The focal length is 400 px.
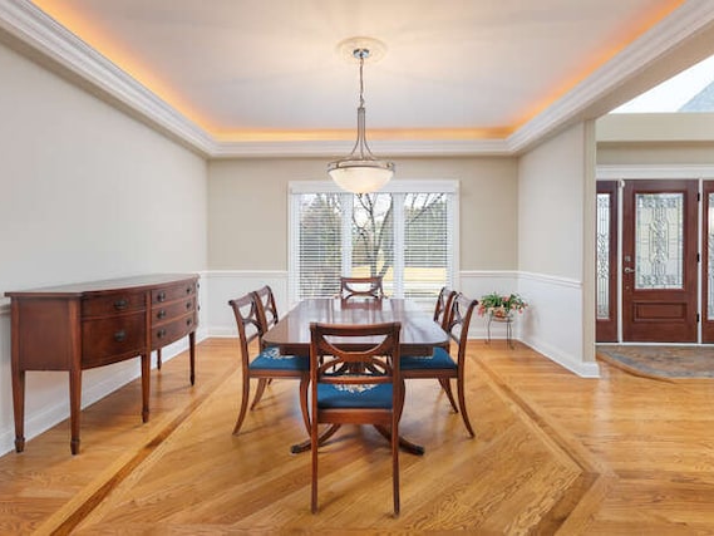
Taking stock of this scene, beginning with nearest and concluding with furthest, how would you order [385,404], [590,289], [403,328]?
[385,404], [403,328], [590,289]

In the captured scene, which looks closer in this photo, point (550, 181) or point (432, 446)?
point (432, 446)

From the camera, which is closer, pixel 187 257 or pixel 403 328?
pixel 403 328

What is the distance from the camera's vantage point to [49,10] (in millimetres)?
2469

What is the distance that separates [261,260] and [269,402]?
2.60 m

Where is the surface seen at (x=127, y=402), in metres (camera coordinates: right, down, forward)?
(-1.78, 1.04, 3.11)

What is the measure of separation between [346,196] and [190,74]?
2.44 meters

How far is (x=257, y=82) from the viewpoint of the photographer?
11.5ft

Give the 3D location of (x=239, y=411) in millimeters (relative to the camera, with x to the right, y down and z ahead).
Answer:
(-865, 1048, 2952)

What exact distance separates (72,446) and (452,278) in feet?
14.1

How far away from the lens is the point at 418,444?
245 cm

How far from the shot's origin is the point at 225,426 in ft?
8.84

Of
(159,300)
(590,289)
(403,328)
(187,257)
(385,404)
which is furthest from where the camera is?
(187,257)

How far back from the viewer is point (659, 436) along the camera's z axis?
2584 millimetres

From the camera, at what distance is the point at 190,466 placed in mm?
2201

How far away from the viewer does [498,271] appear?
532 centimetres

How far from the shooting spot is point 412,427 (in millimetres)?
2680

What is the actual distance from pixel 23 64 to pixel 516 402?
4060 mm

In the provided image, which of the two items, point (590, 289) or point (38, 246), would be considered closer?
point (38, 246)

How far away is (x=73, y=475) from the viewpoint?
83.1 inches

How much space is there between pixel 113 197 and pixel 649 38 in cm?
406

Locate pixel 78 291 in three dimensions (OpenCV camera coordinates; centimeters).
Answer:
(-158, 13, 227)

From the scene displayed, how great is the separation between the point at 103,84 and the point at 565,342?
15.3 feet
